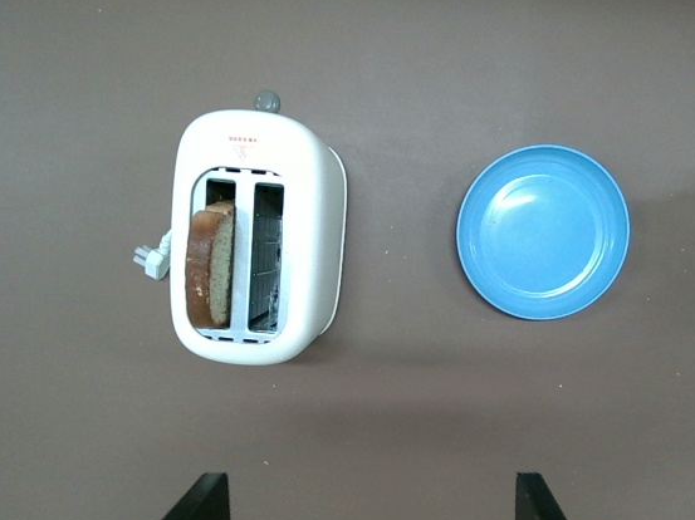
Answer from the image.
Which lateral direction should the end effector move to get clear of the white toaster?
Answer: right
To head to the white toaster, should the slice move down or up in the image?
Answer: up
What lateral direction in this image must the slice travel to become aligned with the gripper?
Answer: right
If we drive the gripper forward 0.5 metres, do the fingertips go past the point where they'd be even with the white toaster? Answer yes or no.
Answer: yes
